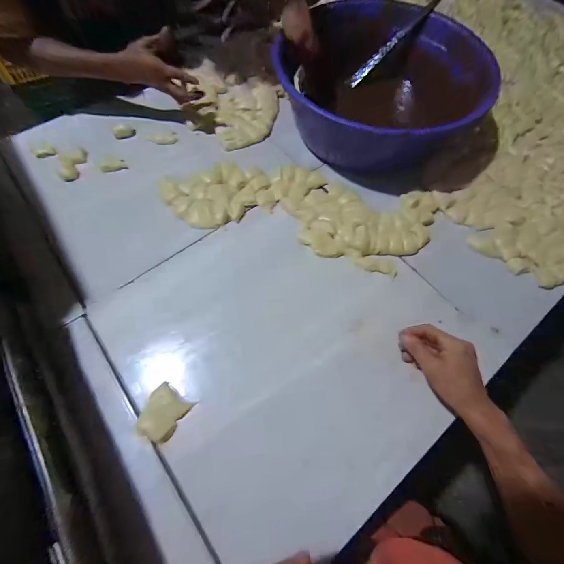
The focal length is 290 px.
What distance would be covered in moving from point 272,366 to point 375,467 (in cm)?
19.6

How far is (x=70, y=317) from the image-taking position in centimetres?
47.2

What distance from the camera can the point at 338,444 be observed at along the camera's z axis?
0.416m

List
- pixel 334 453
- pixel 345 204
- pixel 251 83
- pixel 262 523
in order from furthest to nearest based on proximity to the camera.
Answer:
pixel 251 83 > pixel 345 204 > pixel 334 453 > pixel 262 523

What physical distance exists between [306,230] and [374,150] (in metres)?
0.234

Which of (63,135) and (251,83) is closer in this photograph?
(63,135)

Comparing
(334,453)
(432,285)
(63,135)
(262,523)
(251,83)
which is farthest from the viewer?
(251,83)

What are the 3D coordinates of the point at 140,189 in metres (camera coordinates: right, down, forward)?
(-0.296, -0.194, 0.608)

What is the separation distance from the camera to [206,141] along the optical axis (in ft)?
2.183

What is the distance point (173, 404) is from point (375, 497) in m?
0.302

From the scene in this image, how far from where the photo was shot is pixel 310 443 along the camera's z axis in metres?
0.415

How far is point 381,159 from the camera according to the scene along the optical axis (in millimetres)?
613

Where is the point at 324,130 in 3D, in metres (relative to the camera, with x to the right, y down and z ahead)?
(0.087, -0.309, 0.593)

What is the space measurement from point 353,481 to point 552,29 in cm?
133.1

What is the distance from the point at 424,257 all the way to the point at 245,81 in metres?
0.630

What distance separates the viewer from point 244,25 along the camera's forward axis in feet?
2.529

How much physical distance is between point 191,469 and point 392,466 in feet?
0.888

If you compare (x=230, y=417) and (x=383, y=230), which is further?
(x=383, y=230)

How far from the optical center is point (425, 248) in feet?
1.782

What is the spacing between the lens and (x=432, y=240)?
55.1 cm

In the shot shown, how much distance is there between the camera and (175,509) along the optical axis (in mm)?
400

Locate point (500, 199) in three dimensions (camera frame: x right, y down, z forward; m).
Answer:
(0.444, -0.169, 0.590)

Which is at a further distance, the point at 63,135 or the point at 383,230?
the point at 63,135
